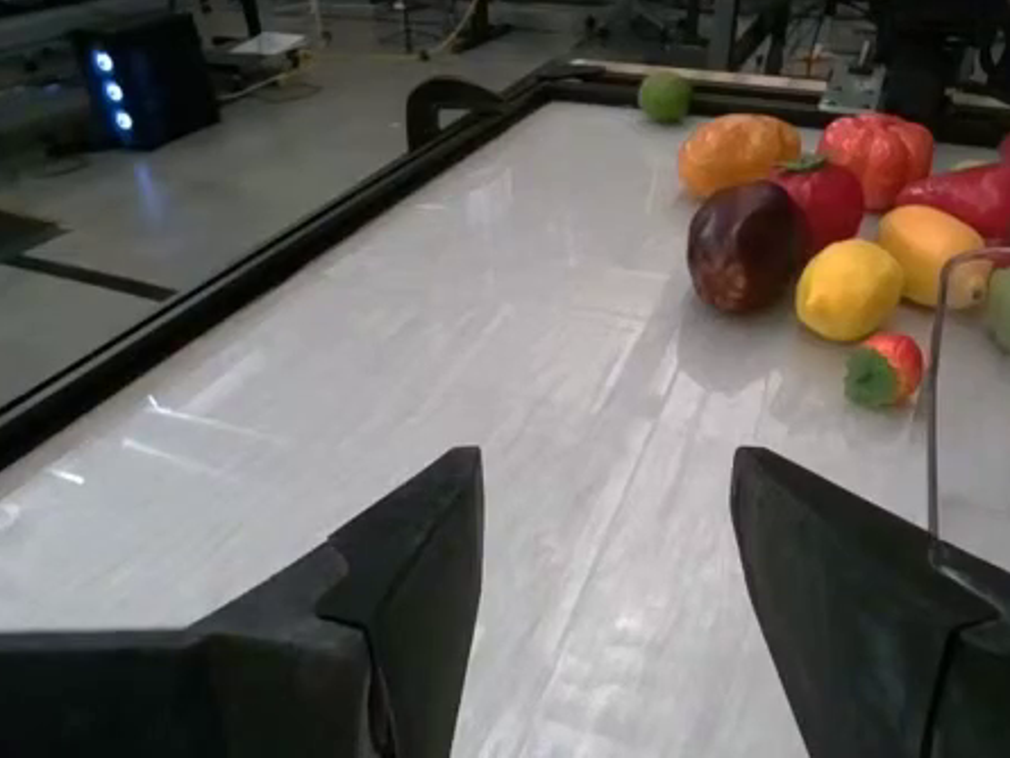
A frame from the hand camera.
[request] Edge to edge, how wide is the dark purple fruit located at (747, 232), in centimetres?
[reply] 7.0 centimetres.
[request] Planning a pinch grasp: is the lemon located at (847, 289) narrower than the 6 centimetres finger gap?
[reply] Yes.
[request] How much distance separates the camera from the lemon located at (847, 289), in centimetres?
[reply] 38.1 centimetres.
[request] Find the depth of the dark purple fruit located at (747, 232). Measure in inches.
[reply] 15.7 inches.
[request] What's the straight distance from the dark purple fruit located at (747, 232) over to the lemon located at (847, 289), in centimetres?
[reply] 6.0 centimetres.
